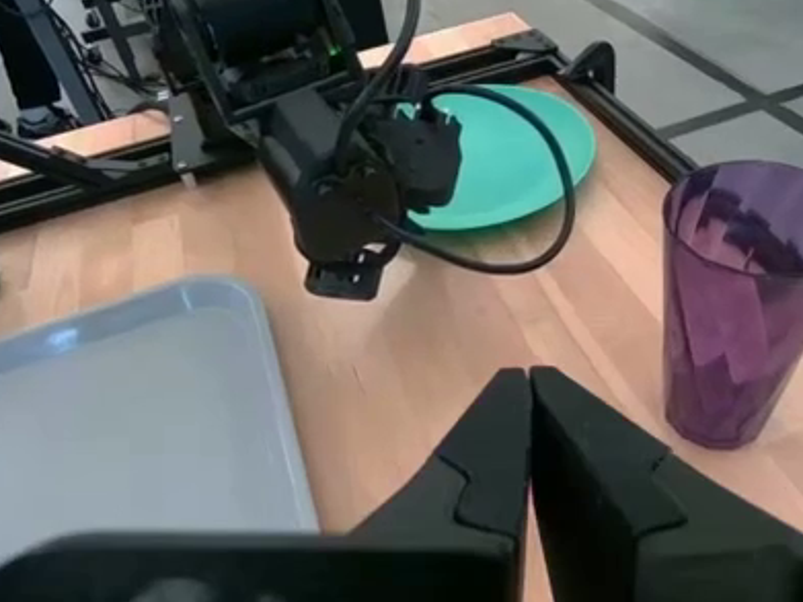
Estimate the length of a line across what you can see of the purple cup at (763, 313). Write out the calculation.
Real size ≈ 15.7 cm
Edges: (763, 163), (763, 428)
Size in pixels = 428 − 163 = 265 px
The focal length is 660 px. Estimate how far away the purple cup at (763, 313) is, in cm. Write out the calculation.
Distance from the camera = focal length × real size / size in pixels = 660 × 15.7 / 265 = 39.1 cm
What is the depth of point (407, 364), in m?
0.490
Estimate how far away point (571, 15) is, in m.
2.956
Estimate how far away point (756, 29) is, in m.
2.668
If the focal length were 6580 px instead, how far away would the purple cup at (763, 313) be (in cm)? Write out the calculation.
Distance from the camera = focal length × real size / size in pixels = 6580 × 15.7 / 265 = 389.8 cm
